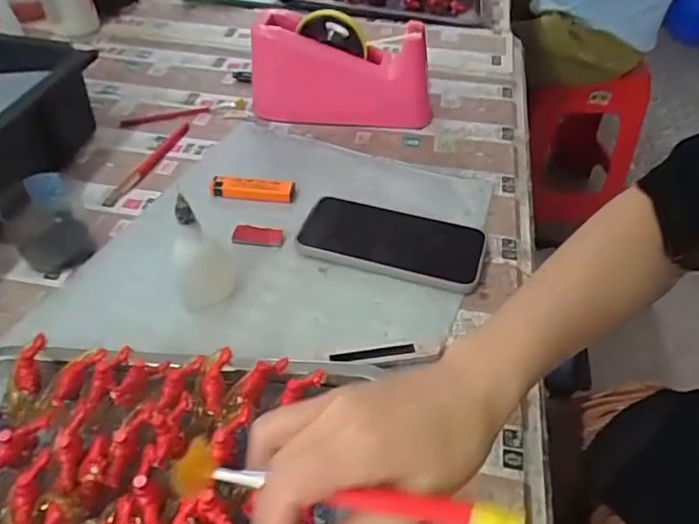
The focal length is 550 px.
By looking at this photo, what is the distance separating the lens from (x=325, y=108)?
636 millimetres

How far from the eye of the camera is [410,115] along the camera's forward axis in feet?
2.073

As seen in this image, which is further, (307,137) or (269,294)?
(307,137)

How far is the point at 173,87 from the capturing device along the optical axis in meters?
0.728

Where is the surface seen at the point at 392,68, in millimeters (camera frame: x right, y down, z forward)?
(48, -213, 601)

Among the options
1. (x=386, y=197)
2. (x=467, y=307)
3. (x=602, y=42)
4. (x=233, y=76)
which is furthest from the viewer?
(x=602, y=42)

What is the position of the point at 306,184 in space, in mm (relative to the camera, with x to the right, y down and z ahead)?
(-43, -79, 556)

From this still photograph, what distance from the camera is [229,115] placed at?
669mm

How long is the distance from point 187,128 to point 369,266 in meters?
0.311

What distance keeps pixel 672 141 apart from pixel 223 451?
2.354 metres

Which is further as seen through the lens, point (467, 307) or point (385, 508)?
point (467, 307)

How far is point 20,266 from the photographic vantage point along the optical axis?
493 mm

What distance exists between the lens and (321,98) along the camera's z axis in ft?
2.066

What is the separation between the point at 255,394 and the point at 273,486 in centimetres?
11.6

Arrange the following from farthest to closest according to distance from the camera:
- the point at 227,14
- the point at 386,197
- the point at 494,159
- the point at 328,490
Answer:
1. the point at 227,14
2. the point at 494,159
3. the point at 386,197
4. the point at 328,490

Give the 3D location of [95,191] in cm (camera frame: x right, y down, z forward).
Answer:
(-25.7, -7.2, 56.5)

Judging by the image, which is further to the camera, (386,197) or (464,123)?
(464,123)

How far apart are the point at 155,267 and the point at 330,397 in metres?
0.285

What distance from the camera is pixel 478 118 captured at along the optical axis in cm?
65.8

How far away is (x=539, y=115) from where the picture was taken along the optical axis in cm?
125.5

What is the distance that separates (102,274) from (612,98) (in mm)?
1293

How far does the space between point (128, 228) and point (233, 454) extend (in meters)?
0.277

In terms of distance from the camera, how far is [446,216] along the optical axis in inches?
20.55
